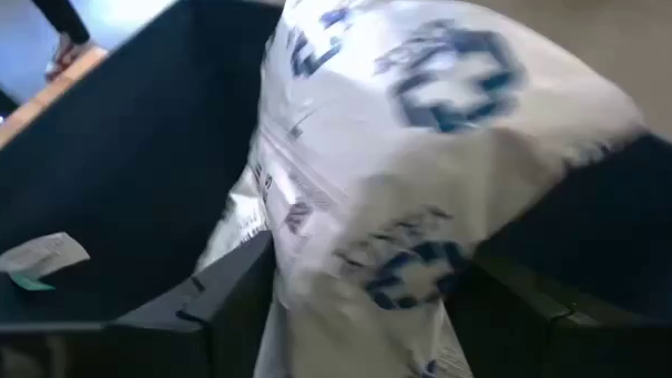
Is the spot at pixel (3, 218) or the spot at pixel (184, 312) the nearer one? Answer in a sentence.

Between the spot at pixel (3, 218) and the spot at pixel (184, 312), the one closer to the camera is the spot at pixel (184, 312).

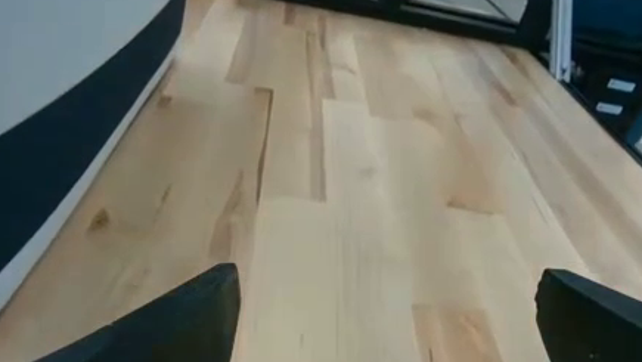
Is the spot at pixel (114, 312) or the spot at pixel (409, 48) the nearer one? Answer in a sentence.

Between the spot at pixel (114, 312) and the spot at pixel (409, 48), the one closer to the camera is the spot at pixel (114, 312).

